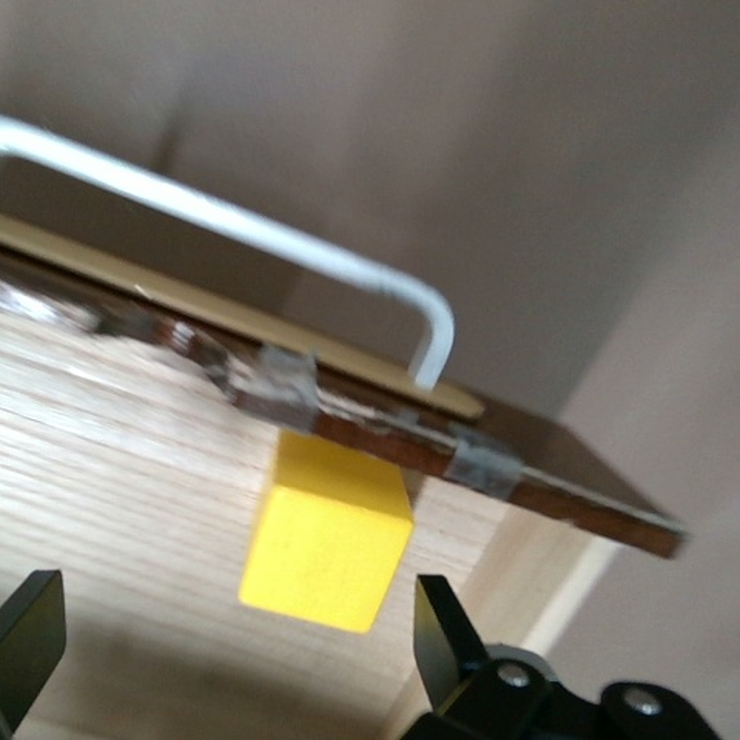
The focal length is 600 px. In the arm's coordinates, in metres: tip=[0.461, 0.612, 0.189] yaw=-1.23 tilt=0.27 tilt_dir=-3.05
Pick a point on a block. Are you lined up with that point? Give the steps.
Block: pixel (336, 523)
Where the gripper would land: (261, 492)
Gap right in the image ≈ 0.026 m
Gap up in the image ≈ -0.006 m
Image right, in the arm's axes = (cos(yaw), sin(yaw)) = (cos(-1.23), sin(-1.23)) = (0.334, -0.942)
Image up, in the arm's axes = (-sin(yaw), cos(yaw)) = (0.942, 0.334)
Move = gap right × image right + gap up × image up = 0.026 × (0.334, -0.942) + (-0.006) × (0.942, 0.334) = (0.003, -0.026) m
Target = tip + move = (0.461, 0.612) + (0.003, -0.026) = (0.464, 0.586) m
Distance to move = √(0.003² + (-0.026)²) = 0.026 m
Lined up (within 0.02 m)? 0.026 ≥ 0.02, so no
